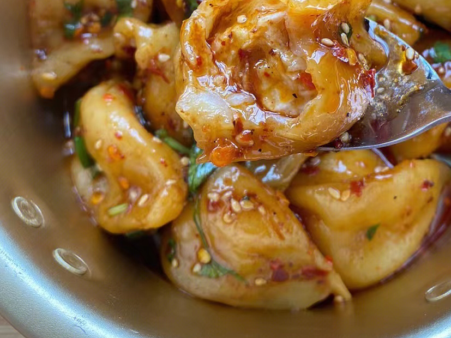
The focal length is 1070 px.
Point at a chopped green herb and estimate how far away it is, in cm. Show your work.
Position in the image: (212, 263)
Edge pixels: (194, 201), (221, 276)
Apparent size = sqrt((221 - 194)^2 + (276 - 201)^2) = 80 px
Real size: about 1.9 cm
Distance from the camera = focal length * real size / apparent size = 1070 * 1.9 / 80 = 25.4 cm
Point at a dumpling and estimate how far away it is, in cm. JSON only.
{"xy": [276, 62], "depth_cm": 23.5}
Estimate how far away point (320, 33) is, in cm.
23.3
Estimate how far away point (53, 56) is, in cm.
27.2
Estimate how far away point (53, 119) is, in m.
0.274
